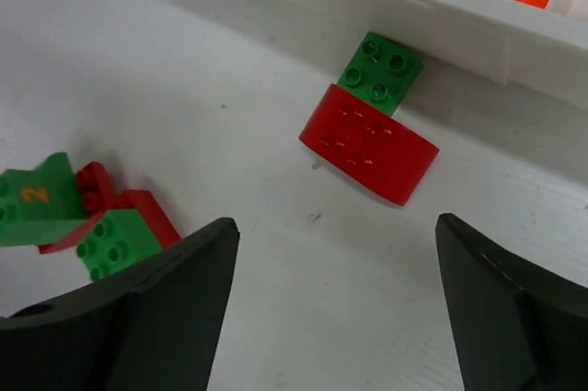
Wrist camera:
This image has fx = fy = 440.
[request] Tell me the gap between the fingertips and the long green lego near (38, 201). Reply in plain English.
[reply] The distance separating the long green lego near (38, 201) from the fingertips is 18.7cm.
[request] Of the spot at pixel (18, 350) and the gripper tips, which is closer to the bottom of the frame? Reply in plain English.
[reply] The spot at pixel (18, 350) is nearer the bottom of the frame than the gripper tips.
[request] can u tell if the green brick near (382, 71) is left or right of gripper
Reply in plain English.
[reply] Measured against the claw, the green brick near (382, 71) lies right.
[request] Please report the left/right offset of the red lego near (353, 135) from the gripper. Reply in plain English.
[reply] The lateral move that lines the hand up with the red lego near (353, 135) is 0.6cm to the right.
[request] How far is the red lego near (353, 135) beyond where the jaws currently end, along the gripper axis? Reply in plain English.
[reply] The forward offset of the red lego near (353, 135) from the gripper's fingertips along the approach axis is 5.5cm.
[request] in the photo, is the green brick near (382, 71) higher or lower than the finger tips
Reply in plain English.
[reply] The green brick near (382, 71) is higher in the photo.
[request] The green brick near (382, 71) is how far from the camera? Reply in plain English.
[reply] Looking through the camera, the green brick near (382, 71) is about 21.2cm away.
